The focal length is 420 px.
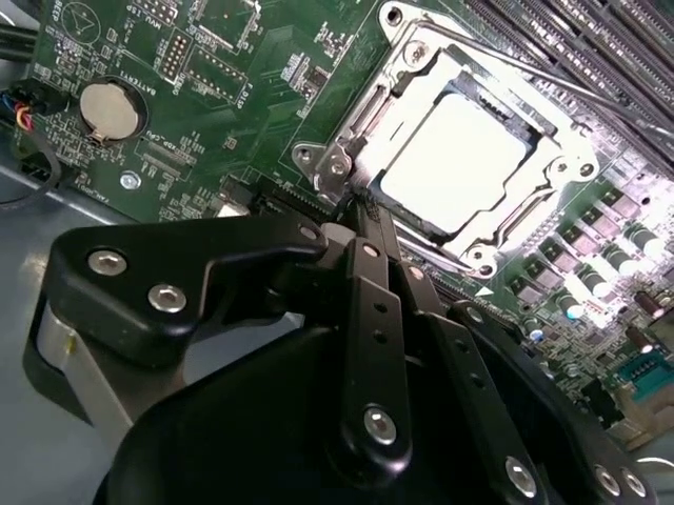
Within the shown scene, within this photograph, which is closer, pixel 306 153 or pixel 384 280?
pixel 384 280

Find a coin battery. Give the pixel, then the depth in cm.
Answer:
(112, 109), 14.6 cm

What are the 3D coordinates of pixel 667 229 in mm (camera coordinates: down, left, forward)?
(-8, -142, 176)

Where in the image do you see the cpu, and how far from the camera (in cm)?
(453, 159), 15.3 cm

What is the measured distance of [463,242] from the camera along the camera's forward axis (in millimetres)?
173

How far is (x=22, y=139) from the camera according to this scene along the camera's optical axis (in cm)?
15.7

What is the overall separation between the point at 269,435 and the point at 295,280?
5.1 cm

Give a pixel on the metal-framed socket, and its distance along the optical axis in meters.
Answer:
(349,132), 0.151 meters

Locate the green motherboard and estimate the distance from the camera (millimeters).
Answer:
[241,63], 144 millimeters

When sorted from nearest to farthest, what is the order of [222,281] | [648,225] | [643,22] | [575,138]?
[222,281] < [643,22] < [575,138] < [648,225]

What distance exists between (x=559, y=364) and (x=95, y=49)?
9.87 inches

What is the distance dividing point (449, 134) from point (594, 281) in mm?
99

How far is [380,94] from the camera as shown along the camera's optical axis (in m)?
0.143

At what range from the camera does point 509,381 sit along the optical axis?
4.07 inches

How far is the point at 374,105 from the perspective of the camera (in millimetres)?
145

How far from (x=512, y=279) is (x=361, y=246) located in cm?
10.1

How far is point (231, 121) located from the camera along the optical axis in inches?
6.09

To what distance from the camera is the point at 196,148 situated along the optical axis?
0.160 metres

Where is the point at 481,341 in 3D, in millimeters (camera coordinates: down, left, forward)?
(25, -39, 111)

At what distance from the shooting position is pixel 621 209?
6.49 inches

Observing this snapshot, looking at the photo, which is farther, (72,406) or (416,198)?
(416,198)
